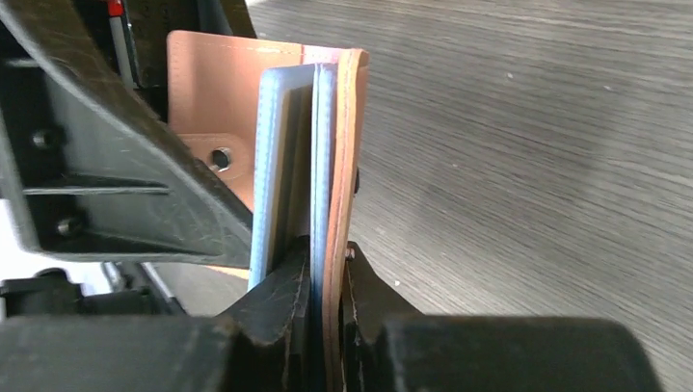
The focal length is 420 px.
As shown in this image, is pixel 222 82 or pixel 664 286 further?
pixel 664 286

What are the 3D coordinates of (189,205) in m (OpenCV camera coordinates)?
(-0.048, 0.003, 0.125)

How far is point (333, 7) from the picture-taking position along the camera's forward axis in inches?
11.71

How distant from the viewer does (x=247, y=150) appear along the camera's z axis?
5.31 inches

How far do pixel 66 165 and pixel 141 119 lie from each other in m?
0.038

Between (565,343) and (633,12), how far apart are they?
198 mm

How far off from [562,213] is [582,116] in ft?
0.146

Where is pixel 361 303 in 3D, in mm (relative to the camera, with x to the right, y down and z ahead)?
(3, 22, 87)

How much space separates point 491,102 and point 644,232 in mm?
91

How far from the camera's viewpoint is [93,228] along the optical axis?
0.141 meters

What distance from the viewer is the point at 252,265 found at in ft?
0.355

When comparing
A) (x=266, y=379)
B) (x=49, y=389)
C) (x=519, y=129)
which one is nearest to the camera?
(x=49, y=389)

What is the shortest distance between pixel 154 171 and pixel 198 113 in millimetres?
24

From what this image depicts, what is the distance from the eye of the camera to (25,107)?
122mm

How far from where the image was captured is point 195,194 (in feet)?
0.404

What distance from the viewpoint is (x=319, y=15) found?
30.7 centimetres

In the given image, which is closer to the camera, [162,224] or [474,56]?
[162,224]

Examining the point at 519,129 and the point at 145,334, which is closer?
the point at 145,334

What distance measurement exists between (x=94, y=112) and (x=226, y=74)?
0.042 m

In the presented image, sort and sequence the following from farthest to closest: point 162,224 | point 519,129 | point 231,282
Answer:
point 231,282, point 519,129, point 162,224

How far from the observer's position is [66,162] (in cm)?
13.4

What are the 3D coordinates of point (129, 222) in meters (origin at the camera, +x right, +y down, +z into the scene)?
(-0.072, 0.009, 0.136)

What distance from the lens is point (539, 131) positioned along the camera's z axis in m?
0.201
